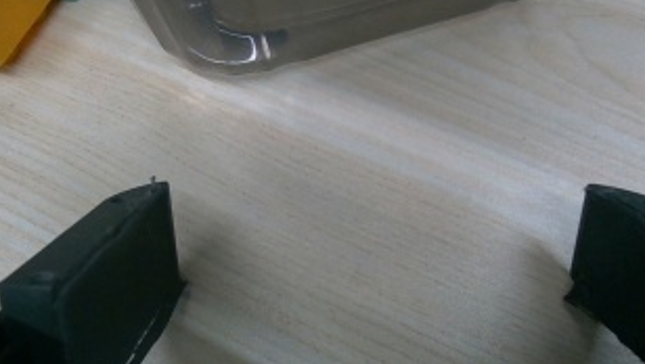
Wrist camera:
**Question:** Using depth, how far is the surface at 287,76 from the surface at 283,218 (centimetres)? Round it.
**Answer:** 4

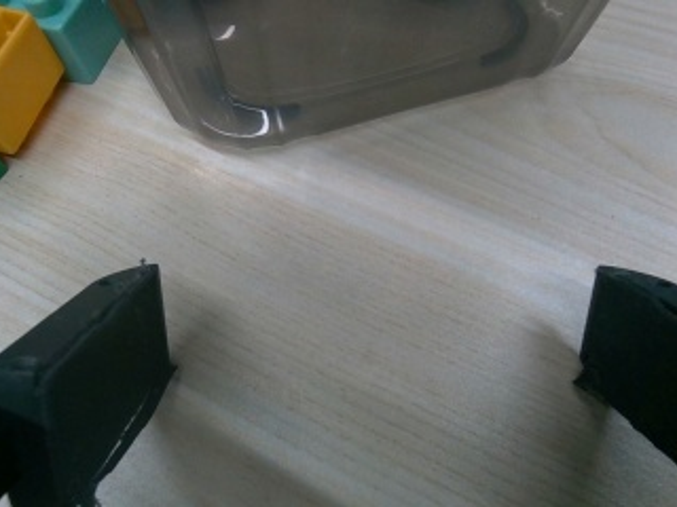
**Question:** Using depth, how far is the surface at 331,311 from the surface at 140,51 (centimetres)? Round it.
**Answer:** 7

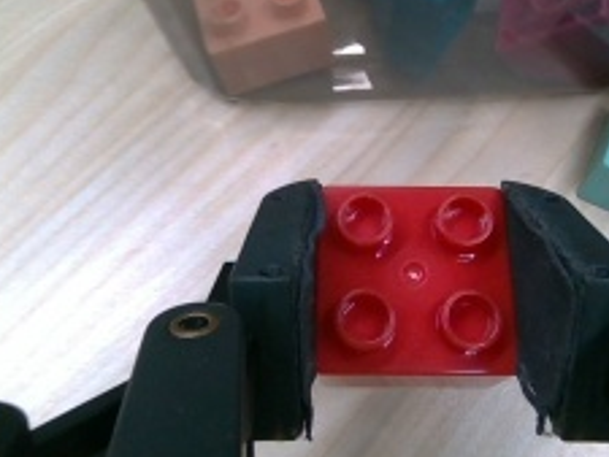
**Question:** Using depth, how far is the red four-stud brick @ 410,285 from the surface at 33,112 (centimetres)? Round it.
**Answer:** 14

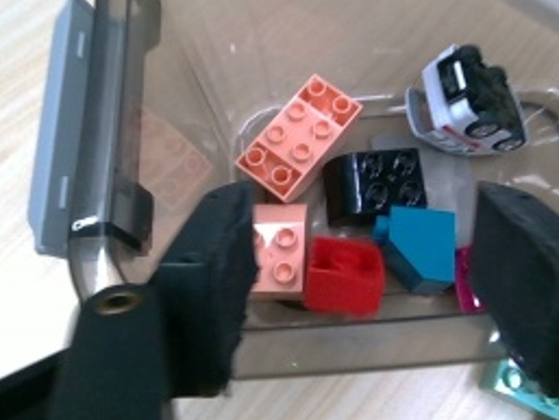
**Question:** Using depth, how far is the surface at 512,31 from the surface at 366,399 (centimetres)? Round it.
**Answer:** 23

